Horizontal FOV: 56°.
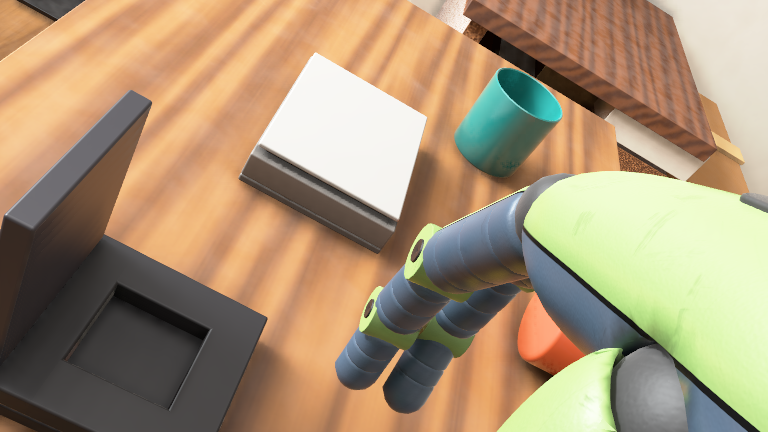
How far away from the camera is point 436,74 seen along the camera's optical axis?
1013mm

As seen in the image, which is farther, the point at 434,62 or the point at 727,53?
the point at 727,53

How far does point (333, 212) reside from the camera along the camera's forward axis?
676 millimetres

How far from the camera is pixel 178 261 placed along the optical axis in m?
0.577

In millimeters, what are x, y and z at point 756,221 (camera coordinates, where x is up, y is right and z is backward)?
(-1, 43, -84)

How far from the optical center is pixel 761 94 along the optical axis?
2.748 metres

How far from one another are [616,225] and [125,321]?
46.4 cm

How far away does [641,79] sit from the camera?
1.999 m

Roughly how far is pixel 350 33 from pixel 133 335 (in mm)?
588

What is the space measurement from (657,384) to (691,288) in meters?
0.011

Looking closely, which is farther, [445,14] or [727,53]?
[727,53]

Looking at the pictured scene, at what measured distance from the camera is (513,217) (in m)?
0.137

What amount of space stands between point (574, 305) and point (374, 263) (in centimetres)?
59.0

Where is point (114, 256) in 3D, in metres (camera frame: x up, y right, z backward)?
(-0.029, -0.191, -0.516)

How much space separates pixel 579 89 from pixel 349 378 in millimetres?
2125

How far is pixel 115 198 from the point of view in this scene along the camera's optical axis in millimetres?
488

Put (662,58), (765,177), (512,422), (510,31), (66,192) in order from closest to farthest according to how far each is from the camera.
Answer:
(512,422)
(66,192)
(510,31)
(662,58)
(765,177)

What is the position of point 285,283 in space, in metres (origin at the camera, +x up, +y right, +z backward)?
(-0.057, -0.083, -0.616)

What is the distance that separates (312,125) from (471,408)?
30.3cm

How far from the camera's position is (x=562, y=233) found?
0.107 meters

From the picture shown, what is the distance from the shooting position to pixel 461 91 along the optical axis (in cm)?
101.5

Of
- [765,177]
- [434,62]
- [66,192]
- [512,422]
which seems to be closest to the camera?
[512,422]

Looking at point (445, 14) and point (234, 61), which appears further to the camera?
point (445, 14)
